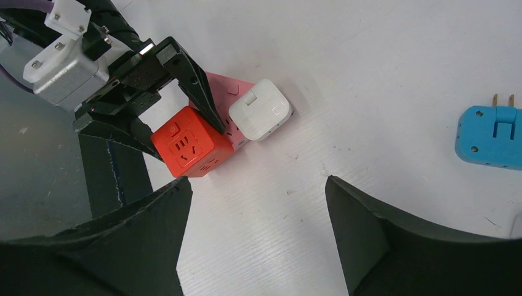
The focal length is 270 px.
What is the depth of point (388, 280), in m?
0.078
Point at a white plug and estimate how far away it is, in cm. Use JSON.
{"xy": [260, 112], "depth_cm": 30.8}
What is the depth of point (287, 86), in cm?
35.3
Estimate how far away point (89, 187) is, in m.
0.450
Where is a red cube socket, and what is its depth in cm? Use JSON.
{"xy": [192, 147], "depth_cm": 28.2}
